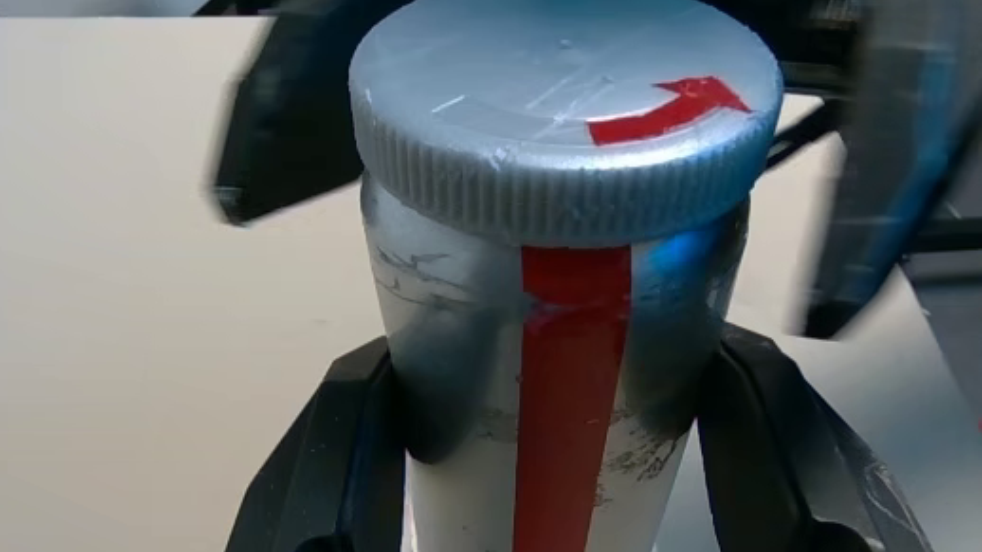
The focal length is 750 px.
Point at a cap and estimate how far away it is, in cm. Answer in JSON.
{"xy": [554, 109], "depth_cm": 8.3}
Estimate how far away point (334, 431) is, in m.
0.10
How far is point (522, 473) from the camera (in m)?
0.11
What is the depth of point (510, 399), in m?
0.10
